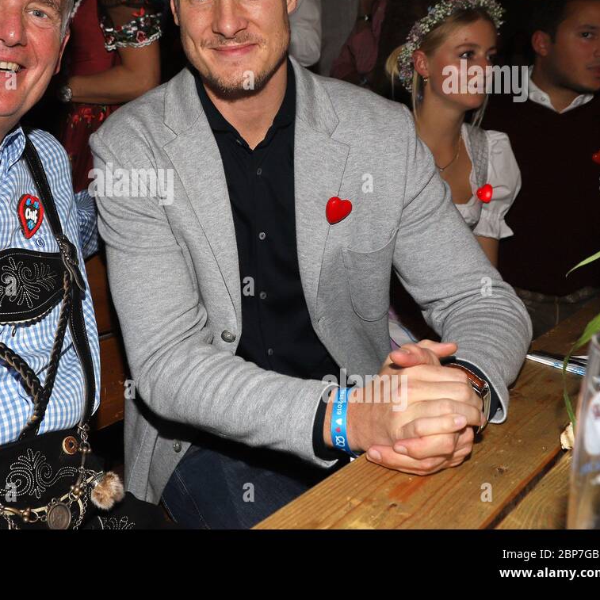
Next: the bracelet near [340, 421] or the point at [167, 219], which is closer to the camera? That would be the bracelet near [340, 421].
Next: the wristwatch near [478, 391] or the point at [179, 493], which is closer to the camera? That would be the wristwatch near [478, 391].
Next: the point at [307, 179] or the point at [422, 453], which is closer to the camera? That would be the point at [422, 453].
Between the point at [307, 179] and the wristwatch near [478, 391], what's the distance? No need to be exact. Around 0.4 m, point to point.
